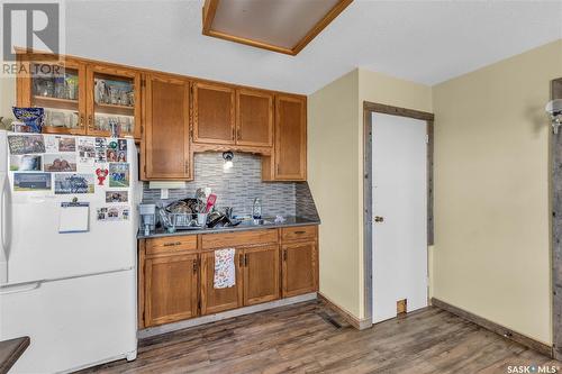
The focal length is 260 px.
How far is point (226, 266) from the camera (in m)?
2.521
